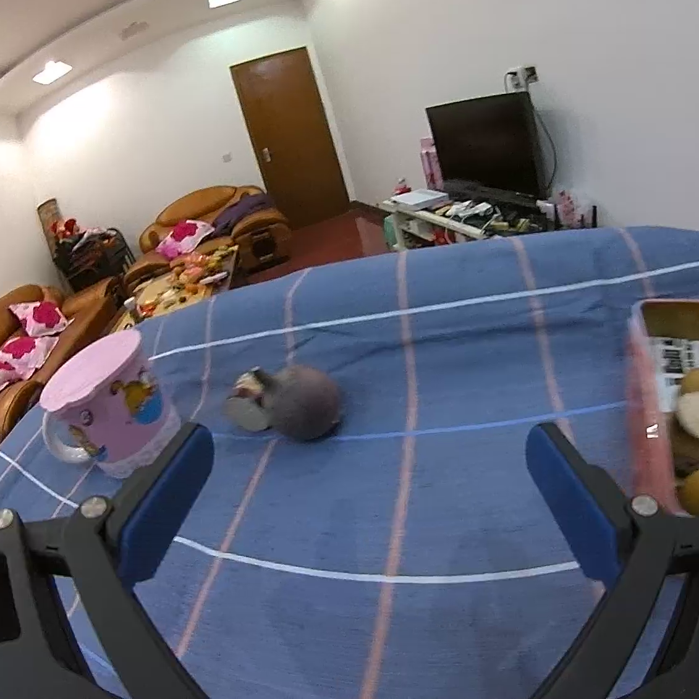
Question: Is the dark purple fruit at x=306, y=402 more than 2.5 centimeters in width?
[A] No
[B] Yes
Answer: [B] Yes

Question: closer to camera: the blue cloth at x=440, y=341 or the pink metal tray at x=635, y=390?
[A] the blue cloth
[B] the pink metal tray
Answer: [B] the pink metal tray

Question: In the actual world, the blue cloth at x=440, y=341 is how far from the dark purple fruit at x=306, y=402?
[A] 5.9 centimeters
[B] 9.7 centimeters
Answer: [B] 9.7 centimeters

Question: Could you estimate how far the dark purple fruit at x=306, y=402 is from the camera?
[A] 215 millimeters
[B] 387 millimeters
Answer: [A] 215 millimeters

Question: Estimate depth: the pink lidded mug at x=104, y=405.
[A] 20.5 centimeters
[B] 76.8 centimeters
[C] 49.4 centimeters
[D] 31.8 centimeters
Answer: [A] 20.5 centimeters

